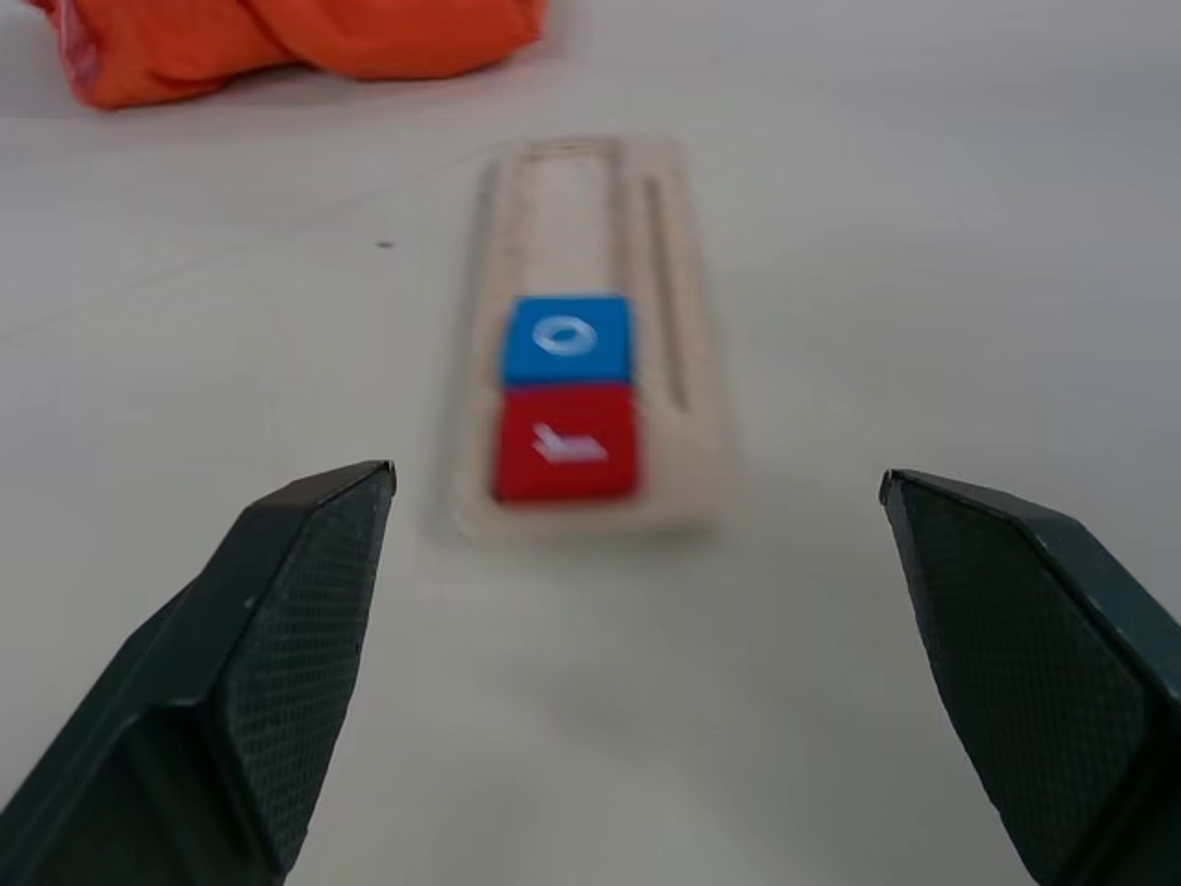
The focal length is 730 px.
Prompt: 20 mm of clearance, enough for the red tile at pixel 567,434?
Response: no

